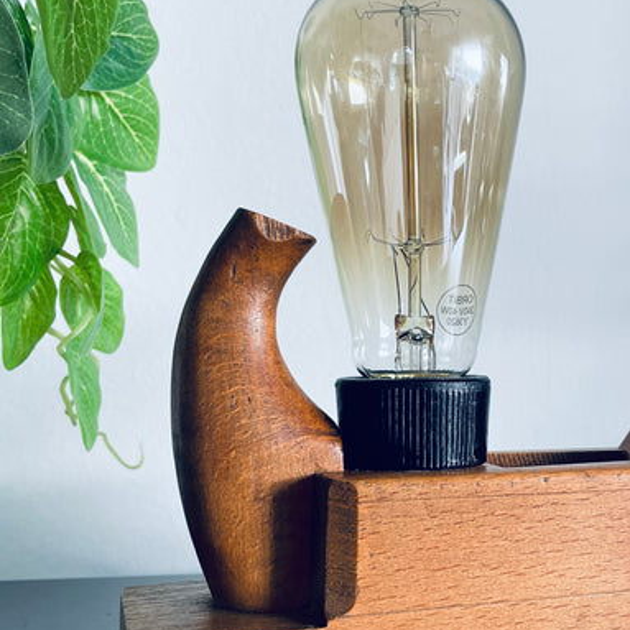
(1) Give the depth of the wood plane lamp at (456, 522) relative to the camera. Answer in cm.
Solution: around 40.9cm
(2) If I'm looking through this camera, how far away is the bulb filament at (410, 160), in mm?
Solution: around 456mm
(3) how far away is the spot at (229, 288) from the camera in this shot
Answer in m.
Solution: around 0.428m
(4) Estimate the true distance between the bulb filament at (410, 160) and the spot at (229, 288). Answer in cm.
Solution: around 6.6cm
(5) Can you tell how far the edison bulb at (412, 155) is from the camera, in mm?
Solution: around 455mm
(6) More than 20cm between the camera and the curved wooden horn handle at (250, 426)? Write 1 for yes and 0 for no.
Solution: 1
